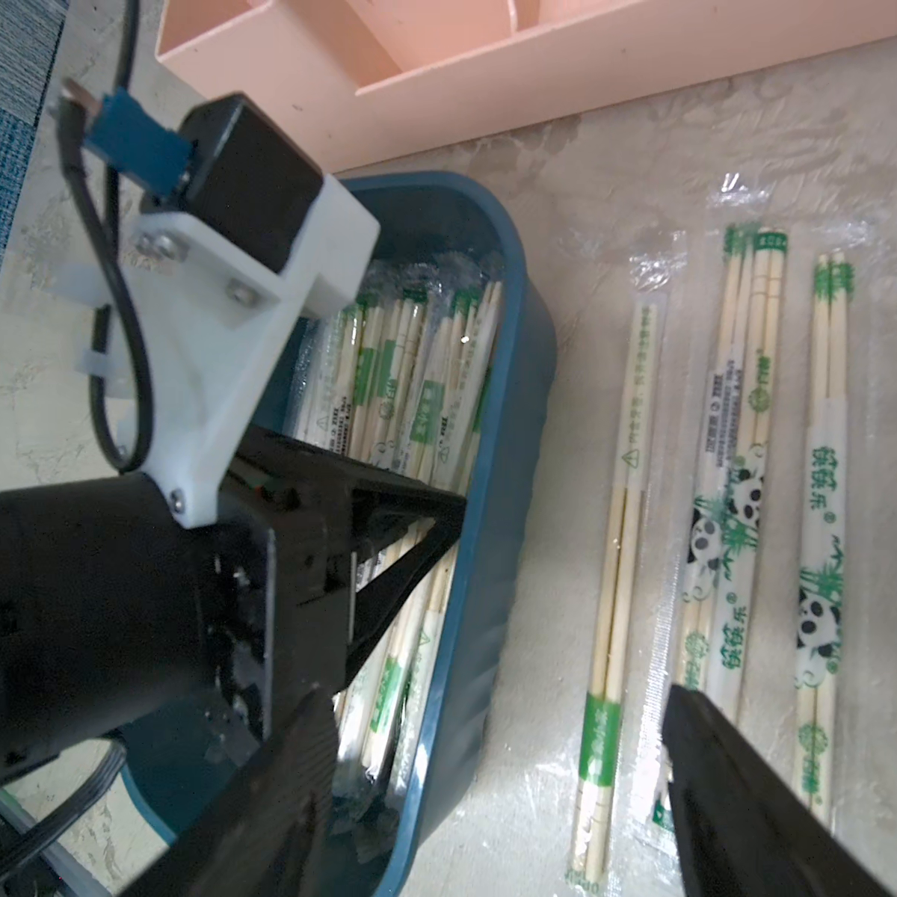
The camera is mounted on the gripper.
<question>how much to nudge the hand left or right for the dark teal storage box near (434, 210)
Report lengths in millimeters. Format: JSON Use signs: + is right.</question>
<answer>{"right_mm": -28}</answer>
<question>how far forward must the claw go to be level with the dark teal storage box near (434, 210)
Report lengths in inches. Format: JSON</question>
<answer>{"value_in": 5.9}</answer>
